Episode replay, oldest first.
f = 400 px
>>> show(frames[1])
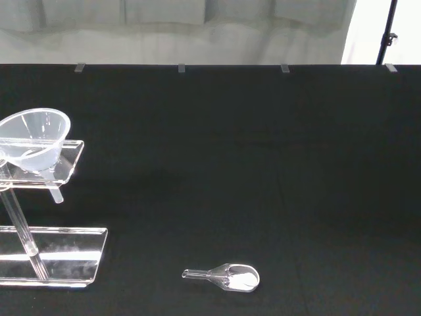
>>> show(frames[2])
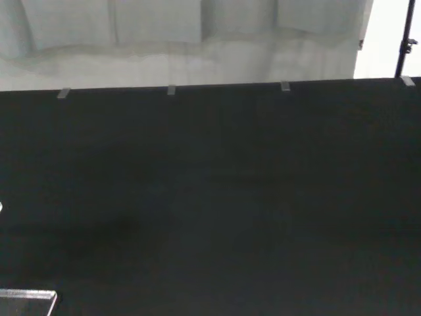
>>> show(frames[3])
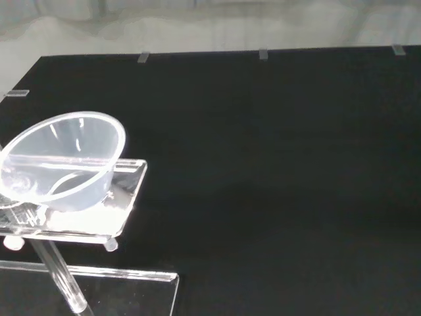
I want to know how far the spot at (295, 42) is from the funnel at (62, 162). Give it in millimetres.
960
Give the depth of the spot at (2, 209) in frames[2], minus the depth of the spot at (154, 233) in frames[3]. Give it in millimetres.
176
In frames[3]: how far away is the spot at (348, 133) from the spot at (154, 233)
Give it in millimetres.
339
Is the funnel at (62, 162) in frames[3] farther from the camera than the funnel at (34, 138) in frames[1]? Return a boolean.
False
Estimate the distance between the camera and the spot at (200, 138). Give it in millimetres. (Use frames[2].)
813
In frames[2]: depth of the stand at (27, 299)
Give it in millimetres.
540
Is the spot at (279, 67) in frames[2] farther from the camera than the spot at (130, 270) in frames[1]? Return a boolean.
True
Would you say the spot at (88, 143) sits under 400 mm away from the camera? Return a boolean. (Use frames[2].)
False
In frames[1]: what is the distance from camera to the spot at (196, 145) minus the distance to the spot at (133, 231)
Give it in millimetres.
176
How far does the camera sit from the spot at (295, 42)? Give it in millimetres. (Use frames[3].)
1144
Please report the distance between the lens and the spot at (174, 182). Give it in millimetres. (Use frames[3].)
574
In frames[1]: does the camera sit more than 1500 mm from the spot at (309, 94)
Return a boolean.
False
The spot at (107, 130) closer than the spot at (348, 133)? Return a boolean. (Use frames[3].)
True
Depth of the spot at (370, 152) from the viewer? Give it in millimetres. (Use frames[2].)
756
